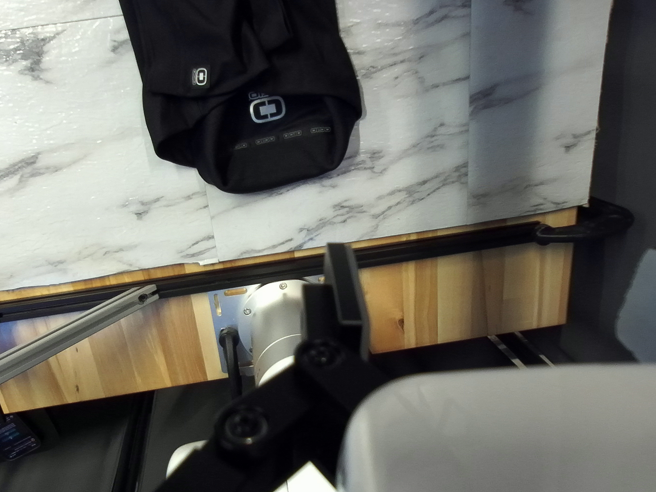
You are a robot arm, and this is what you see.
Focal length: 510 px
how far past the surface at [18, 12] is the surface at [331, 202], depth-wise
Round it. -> 13 centimetres
